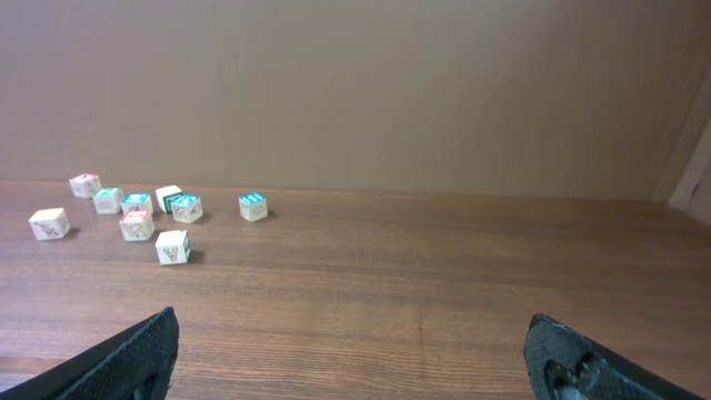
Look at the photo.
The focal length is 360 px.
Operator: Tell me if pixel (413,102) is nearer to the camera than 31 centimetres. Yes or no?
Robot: No
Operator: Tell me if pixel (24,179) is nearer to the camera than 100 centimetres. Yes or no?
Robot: Yes
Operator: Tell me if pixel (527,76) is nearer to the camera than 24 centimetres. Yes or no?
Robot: No
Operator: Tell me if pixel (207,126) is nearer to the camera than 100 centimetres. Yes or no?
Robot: Yes
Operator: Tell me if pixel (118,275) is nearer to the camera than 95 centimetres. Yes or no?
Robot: Yes
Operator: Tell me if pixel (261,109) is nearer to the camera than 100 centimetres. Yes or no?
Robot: Yes
